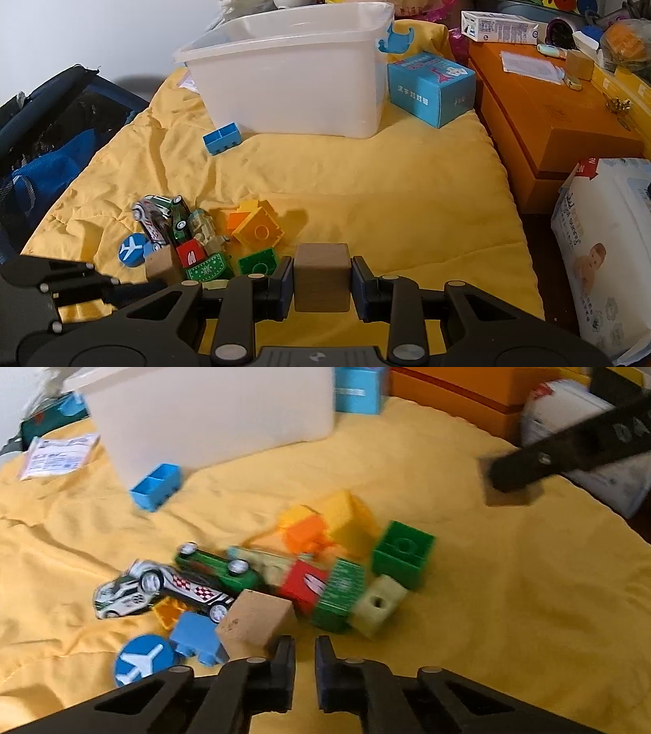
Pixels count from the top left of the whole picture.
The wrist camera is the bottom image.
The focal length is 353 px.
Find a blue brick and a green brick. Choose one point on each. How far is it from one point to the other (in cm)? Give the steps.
Blue brick: pixel (199, 643), depth: about 16.8 cm
Green brick: pixel (404, 553), depth: about 19.7 cm
Gap across the image: about 11.9 cm
Depth gap = 19.7 - 16.8 = 2.9 cm
Distance = sqrt(gap across the image^2 + depth gap^2) = sqrt(11.9^2 + 2.9^2) = 12.2 cm
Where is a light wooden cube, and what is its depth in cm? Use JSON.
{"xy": [256, 624], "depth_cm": 15.8}
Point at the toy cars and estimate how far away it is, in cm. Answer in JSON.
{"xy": [163, 590], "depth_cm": 19.6}
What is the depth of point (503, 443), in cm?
30.9
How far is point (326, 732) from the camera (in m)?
0.148
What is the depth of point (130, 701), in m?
0.078
